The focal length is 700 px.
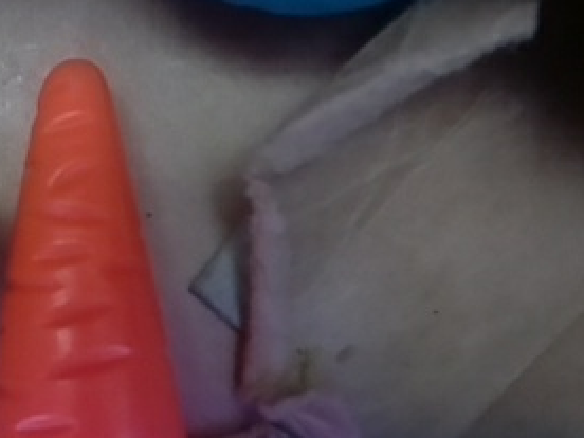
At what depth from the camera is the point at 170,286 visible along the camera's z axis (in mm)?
82

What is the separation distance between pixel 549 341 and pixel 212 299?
43 millimetres

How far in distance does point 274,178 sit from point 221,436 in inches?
1.24

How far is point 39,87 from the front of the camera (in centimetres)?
7.6

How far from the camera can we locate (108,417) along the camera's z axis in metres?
0.063

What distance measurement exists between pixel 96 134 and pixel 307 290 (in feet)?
0.105

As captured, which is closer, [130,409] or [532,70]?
[130,409]

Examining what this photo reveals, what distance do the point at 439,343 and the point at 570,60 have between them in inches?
1.44

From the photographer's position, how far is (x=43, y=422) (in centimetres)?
6.1

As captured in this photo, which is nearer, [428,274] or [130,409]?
[130,409]

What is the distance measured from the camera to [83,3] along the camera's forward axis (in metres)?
0.077

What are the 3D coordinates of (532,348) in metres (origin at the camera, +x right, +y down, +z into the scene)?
(0.030, 0.016, 0.093)

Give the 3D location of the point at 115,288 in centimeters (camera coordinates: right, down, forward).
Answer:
(-1.6, 0.6, 6.5)

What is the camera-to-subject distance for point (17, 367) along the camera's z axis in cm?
6.2

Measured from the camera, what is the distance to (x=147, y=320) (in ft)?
0.221

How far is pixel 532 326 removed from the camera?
9.3cm

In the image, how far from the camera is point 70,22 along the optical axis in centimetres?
7.7

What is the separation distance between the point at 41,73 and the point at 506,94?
54 mm

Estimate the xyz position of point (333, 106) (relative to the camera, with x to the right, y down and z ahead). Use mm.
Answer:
(4, -11, 70)

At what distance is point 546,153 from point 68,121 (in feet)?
0.186

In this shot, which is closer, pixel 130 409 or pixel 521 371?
pixel 130 409
